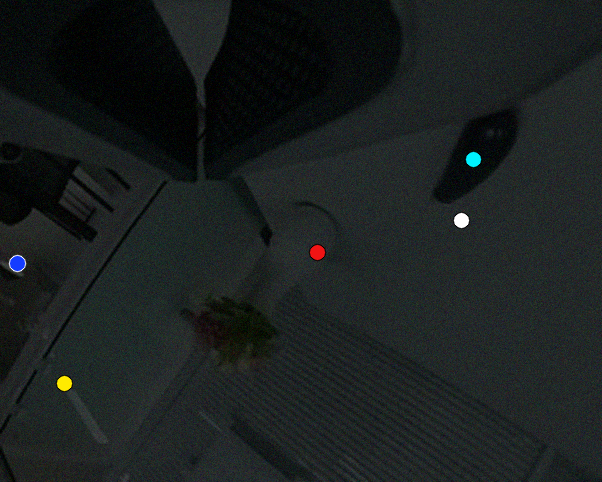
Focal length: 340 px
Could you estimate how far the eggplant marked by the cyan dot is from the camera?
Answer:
31.2 cm
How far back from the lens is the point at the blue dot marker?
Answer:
484.1 cm
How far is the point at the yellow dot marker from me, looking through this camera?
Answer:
146.1 cm
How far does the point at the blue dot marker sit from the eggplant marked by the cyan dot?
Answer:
687.0 cm
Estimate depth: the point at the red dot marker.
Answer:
59.8 cm
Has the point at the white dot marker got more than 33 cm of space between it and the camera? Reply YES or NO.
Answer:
YES
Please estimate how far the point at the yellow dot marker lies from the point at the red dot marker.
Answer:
173.5 cm
